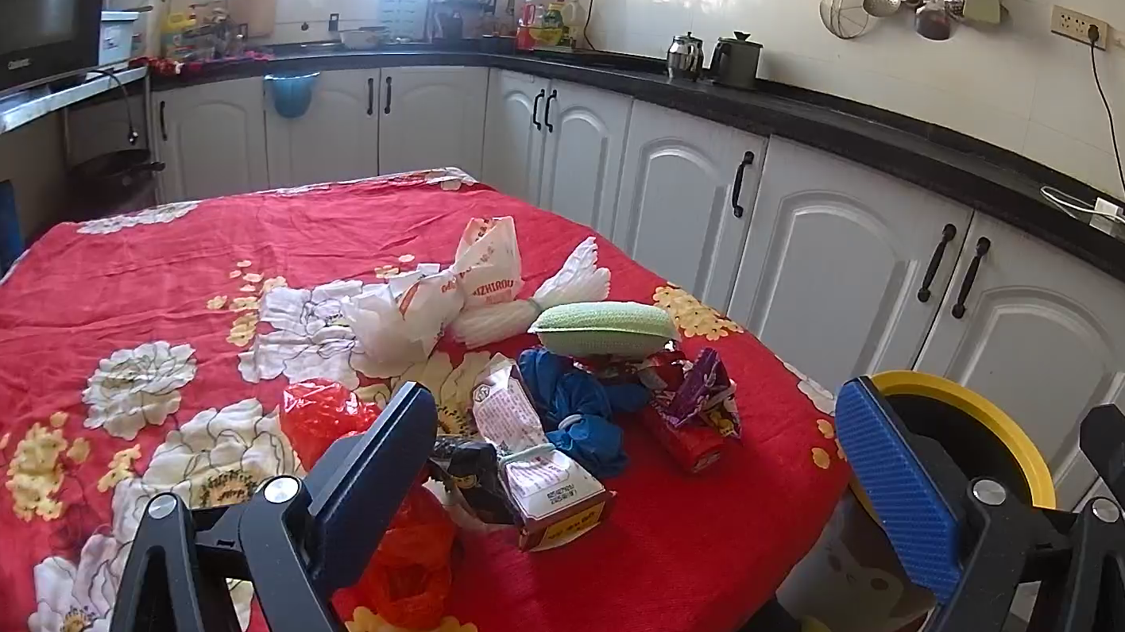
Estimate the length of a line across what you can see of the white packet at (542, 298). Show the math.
Physical span ≈ 12.8 cm
Edges: (462, 344), (597, 267)
Apparent span = √((597 − 462)² + (344 − 267)²) = 155 px
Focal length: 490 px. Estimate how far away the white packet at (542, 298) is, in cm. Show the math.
Distance = focal length × physical span ÷ apparent span = 490 × 12.8 ÷ 155 = 40.5 cm
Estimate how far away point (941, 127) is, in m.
1.050
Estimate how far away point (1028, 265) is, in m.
0.518
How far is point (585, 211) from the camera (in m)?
1.344
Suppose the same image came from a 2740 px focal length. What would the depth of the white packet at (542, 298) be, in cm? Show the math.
Distance = focal length × physical span ÷ apparent span = 2740 × 12.8 ÷ 155 = 226.3 cm
